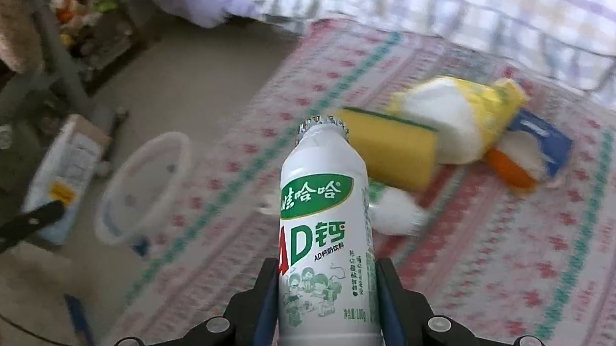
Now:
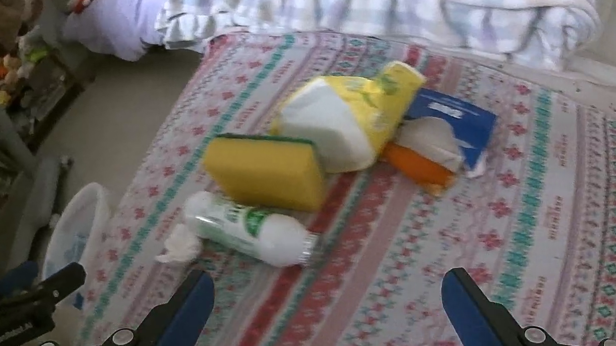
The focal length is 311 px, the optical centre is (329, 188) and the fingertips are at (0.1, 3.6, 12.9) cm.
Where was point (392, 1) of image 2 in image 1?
[500, 25]
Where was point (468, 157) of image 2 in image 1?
[550, 170]
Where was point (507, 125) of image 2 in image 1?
[577, 151]
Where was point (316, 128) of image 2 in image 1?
[434, 120]
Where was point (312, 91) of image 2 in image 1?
[438, 87]
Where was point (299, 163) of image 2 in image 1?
[423, 147]
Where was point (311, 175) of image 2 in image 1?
[429, 159]
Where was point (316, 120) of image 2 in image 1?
[436, 113]
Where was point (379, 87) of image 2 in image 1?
[496, 96]
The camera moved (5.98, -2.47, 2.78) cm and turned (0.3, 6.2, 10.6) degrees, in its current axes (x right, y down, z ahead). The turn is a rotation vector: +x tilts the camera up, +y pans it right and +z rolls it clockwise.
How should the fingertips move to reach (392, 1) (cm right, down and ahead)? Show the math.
In image 1: (500, 25)
Lens distortion: too large to triangulate
Depth by eye ~ 25.6 cm
Right of the camera ~ 6.2 cm
Down from the camera ~ -18.1 cm
From the fingertips = (right, down, depth) - fingertips = (6.2, -18.1, 25.6) - (0.1, 3.6, 12.9) = (6.1, -21.7, 12.7) cm
Would the fingertips close on that exact spot? no
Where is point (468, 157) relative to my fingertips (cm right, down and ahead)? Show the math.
In image 1: (550, 170)
Lens distortion: too large to triangulate
Depth by eye ~ 21.5 cm
Right of the camera ~ 10.4 cm
Down from the camera ~ -2.3 cm
From the fingertips = (right, down, depth) - fingertips = (10.4, -2.3, 21.5) - (0.1, 3.6, 12.9) = (10.3, -5.9, 8.6) cm
Would the fingertips close on that exact spot? no
